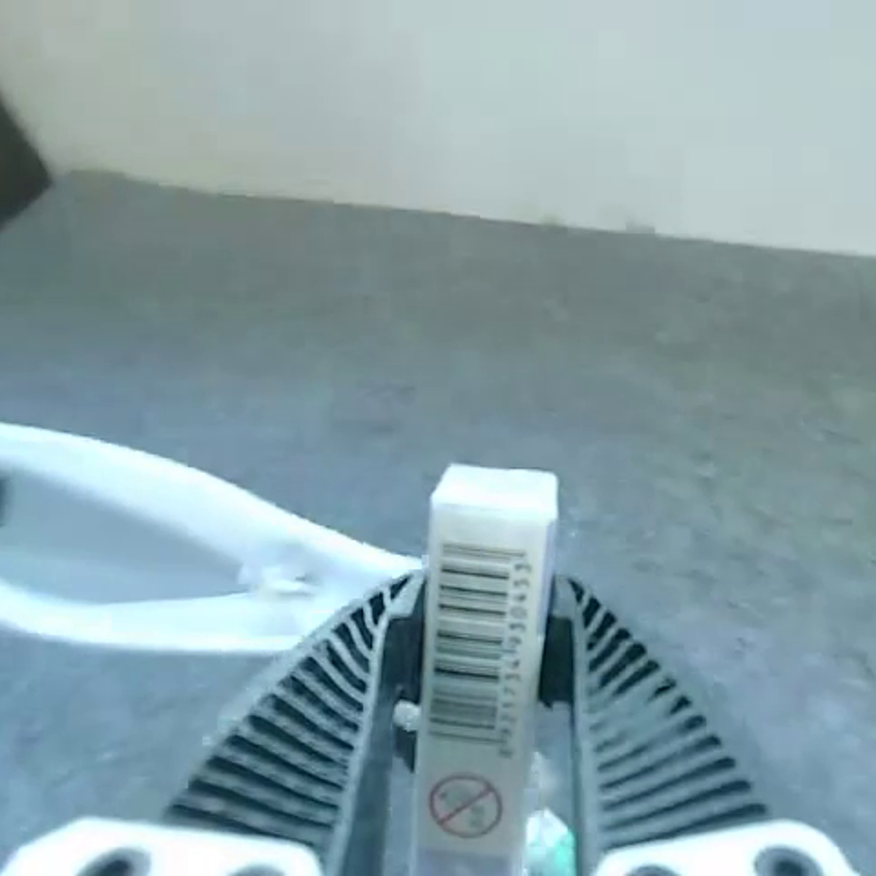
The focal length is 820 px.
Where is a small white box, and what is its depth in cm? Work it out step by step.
Pixel: (493, 548)
Edges: (422, 669), (539, 677)
Size in pixels = sqrt((539 - 422)**2 + (677 - 669)**2) = 117 px
Actual size ~ 1.7 cm
Depth = focal length * actual size / size in pixels = 820 * 1.7 / 117 = 11.9 cm
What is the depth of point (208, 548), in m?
0.178
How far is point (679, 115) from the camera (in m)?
0.433
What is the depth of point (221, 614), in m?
0.175
